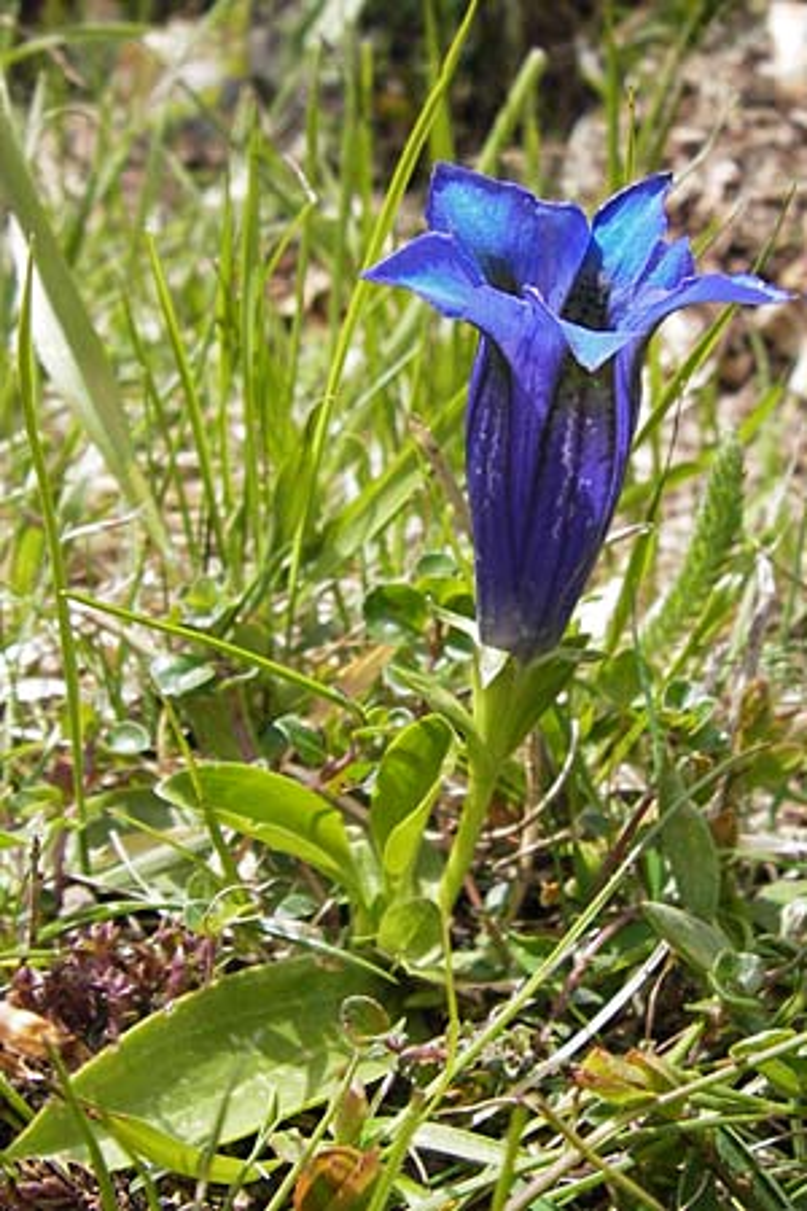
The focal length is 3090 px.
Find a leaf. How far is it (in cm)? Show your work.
Location: (216, 1061)
Edge pixels: (9, 1150), (377, 988)
Size in pixels = √((377 − 9)² + (1150 − 988)²) = 402 px
True size ≈ 4.4 cm
Distance = focal length × true size ÷ size in pixels = 3090 × 4.4 ÷ 402 = 33.8 cm
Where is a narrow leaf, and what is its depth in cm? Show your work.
Location: (270, 814)
Edge pixels: (178, 773), (351, 857)
Size in pixels = √((351 − 178)² + (857 − 773)²) = 192 px
True size ≈ 2.2 cm
Distance = focal length × true size ÷ size in pixels = 3090 × 2.2 ÷ 192 = 35.4 cm
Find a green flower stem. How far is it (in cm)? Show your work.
Location: (498, 744)
Edge pixels: (442, 908), (558, 649)
Size in pixels = √((558 − 442)² + (908 − 649)²) = 284 px
True size ≈ 3.1 cm
Distance = focal length × true size ÷ size in pixels = 3090 × 3.1 ÷ 284 = 33.7 cm
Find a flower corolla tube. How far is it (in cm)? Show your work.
Location: (547, 370)
Edge pixels: (525, 660), (558, 203)
Size in pixels = √((558 − 525)² + (660 − 203)²) = 458 px
True size ≈ 4.8 cm
Distance = focal length × true size ÷ size in pixels = 3090 × 4.8 ÷ 458 = 32.4 cm
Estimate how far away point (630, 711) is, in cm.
38.0
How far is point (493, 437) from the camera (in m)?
0.33
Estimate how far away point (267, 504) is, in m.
0.41
